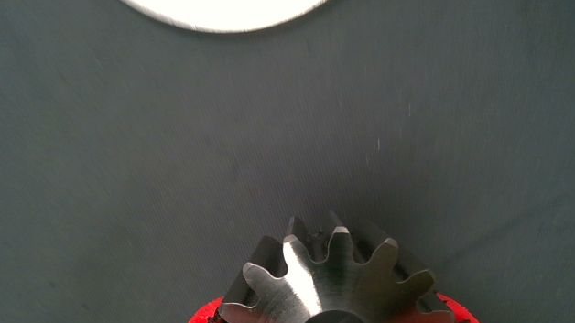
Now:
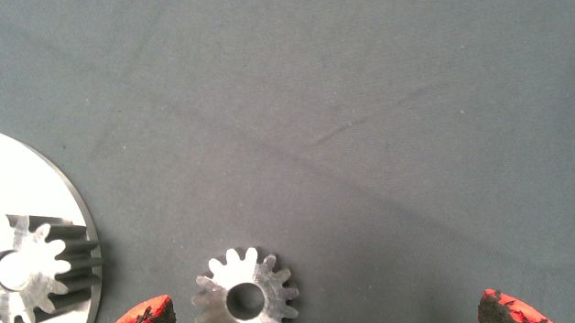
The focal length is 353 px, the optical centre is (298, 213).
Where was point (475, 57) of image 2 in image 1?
out of view
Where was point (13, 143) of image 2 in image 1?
out of view
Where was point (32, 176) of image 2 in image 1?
out of view
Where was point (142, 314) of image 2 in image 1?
on the gripper
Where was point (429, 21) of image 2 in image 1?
out of view
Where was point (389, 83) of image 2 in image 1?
out of view
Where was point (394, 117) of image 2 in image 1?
out of view
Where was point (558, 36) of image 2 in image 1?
out of view
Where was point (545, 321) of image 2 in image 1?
on the gripper
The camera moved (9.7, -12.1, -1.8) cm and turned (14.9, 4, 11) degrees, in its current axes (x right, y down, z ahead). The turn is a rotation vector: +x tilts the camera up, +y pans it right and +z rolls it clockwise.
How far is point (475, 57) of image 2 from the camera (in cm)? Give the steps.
In image 1: out of view, so can't triangulate
Depth ~ 16.8 cm
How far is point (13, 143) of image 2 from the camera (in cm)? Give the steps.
In image 1: out of view, so can't triangulate
Depth ~ 15.4 cm
